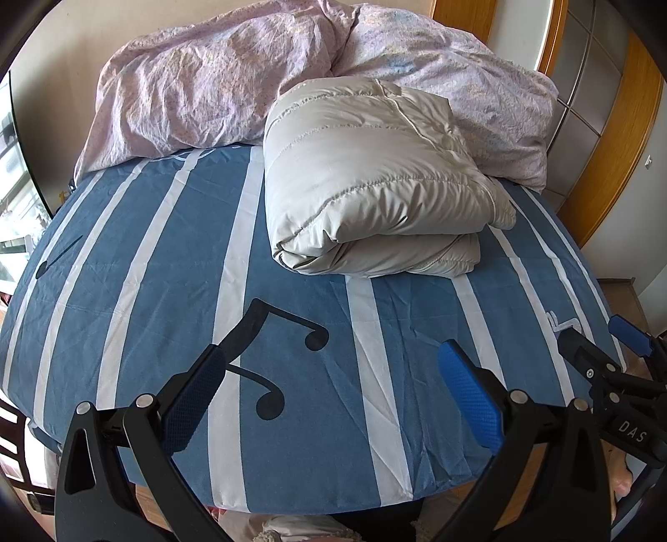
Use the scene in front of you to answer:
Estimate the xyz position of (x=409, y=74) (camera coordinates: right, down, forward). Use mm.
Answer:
(152, -388, 381)

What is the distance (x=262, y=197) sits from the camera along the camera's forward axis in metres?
0.337

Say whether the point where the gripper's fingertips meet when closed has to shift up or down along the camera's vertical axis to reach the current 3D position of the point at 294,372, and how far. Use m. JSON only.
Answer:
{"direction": "down", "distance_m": 0.050}

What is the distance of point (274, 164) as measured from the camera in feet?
0.758

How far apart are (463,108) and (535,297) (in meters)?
0.372

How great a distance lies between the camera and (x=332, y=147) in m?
0.200

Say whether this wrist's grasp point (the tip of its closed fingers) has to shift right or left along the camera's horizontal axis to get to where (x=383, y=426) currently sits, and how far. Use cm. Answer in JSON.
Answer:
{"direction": "right", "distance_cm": 4.2}

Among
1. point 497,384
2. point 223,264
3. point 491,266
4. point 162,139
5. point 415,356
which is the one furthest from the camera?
point 162,139

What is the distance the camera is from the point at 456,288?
278 millimetres

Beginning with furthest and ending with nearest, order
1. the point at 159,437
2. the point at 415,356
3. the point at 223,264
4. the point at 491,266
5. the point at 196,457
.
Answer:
the point at 491,266 > the point at 223,264 > the point at 415,356 > the point at 196,457 > the point at 159,437

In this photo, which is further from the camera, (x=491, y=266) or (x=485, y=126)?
(x=485, y=126)

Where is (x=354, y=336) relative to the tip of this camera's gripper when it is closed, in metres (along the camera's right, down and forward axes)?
(0.020, 0.025, 0.099)

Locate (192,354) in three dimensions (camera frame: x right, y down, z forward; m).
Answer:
(-0.124, 0.074, 0.196)

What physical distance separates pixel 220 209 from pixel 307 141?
16.5cm

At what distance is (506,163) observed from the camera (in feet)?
1.514

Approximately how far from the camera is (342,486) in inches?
5.72

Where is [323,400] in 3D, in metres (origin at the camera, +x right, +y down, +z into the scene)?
(-0.008, 0.105, 0.190)

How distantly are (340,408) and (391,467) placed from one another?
0.068 metres

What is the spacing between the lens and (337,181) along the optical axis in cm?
18.3

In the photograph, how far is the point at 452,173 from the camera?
204 mm

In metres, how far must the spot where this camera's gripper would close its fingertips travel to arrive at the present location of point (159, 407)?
0.090

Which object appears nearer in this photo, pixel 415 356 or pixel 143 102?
pixel 415 356

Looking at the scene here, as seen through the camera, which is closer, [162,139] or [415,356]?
[415,356]

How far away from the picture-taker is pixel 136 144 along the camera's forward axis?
351 mm

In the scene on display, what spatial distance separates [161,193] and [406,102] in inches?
15.17

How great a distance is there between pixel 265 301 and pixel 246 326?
3.2 cm

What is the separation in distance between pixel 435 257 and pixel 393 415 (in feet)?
0.537
